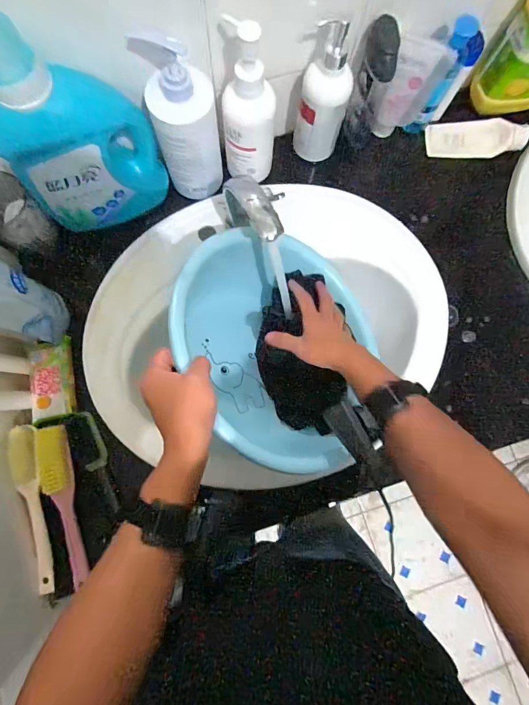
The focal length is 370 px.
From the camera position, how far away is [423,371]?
1.832 ft

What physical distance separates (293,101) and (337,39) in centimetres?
10.9

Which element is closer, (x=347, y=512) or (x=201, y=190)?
(x=201, y=190)

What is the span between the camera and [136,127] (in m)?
0.47

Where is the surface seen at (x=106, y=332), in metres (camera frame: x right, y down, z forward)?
(-0.230, -0.029, 0.533)

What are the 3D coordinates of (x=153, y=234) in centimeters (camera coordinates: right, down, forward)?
(-16.6, -17.6, 54.6)

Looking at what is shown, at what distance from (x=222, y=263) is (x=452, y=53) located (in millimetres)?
410

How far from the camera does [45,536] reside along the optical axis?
19.38 inches

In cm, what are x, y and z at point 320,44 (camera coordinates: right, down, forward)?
(7.0, -38.7, 45.8)

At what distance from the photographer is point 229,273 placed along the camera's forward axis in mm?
554

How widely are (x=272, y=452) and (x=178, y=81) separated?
1.550ft

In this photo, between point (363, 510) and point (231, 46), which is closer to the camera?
point (231, 46)

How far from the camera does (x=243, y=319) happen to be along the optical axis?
0.58 m

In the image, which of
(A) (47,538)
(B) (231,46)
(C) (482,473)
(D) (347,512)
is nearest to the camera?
(C) (482,473)

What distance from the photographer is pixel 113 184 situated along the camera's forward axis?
1.609 feet

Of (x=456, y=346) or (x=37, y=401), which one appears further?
(x=456, y=346)

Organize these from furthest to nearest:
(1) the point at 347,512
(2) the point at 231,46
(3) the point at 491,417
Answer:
(1) the point at 347,512 → (3) the point at 491,417 → (2) the point at 231,46

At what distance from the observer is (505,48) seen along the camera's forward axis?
0.53m

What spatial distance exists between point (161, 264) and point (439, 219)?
46.2cm

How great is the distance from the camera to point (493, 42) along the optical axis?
0.54m

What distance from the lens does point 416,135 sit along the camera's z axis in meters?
0.62

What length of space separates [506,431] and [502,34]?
0.58 meters

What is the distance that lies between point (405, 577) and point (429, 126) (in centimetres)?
131.5
